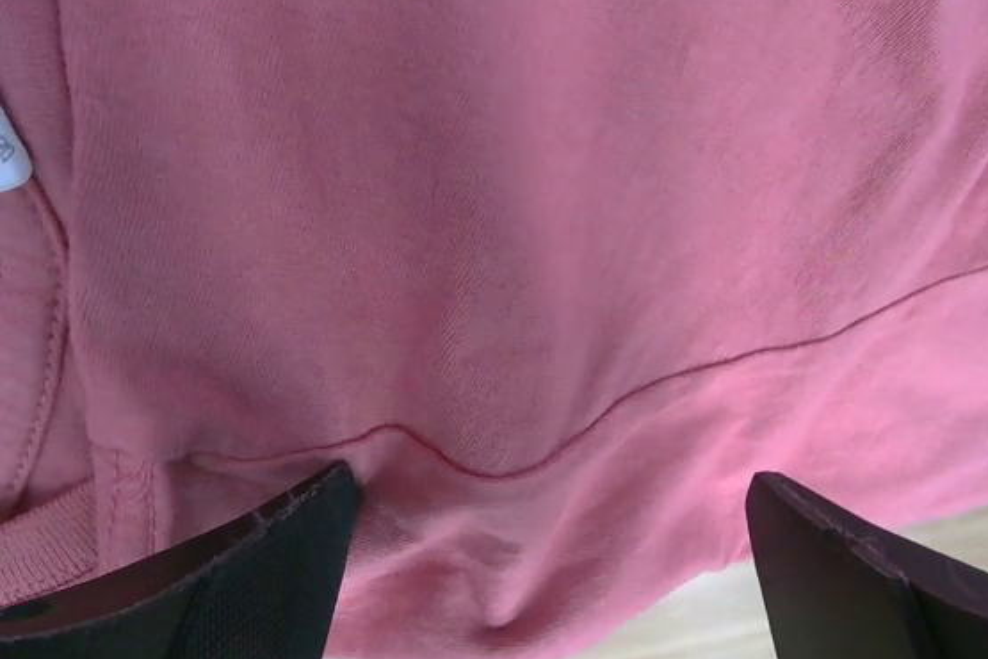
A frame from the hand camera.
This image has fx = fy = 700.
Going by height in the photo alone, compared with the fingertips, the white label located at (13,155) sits higher.
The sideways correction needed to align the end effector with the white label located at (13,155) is 3.0 inches to the left.
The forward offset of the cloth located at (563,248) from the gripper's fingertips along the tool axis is 1.1 inches.
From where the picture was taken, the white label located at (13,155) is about 3.9 inches away.
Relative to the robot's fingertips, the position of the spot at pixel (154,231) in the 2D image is higher.
